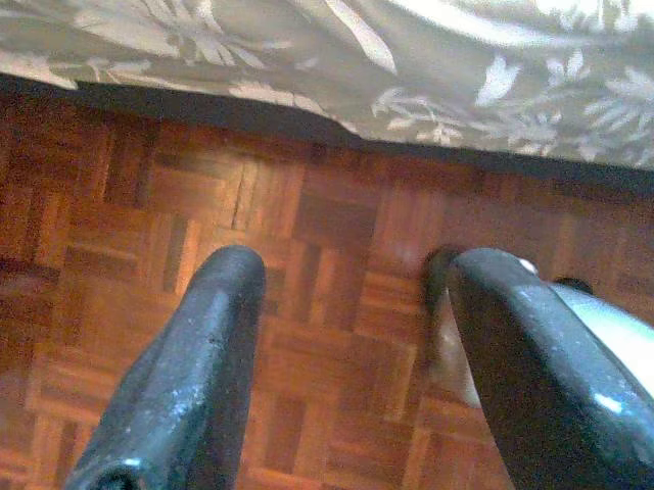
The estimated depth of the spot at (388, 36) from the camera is 277 mm.
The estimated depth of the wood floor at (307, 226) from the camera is 665 mm.
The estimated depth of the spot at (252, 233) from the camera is 678 mm.
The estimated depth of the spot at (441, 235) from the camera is 644 mm.
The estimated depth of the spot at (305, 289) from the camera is 675 mm.
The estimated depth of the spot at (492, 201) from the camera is 631 mm.
